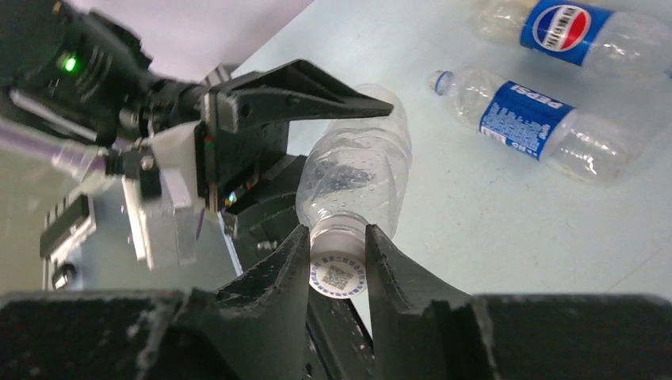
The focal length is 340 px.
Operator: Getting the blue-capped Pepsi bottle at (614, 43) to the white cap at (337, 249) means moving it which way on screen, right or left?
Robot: Left
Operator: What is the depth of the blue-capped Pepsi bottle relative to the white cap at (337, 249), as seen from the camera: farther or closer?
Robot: Farther
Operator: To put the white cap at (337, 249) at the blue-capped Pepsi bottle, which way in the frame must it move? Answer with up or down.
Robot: Up
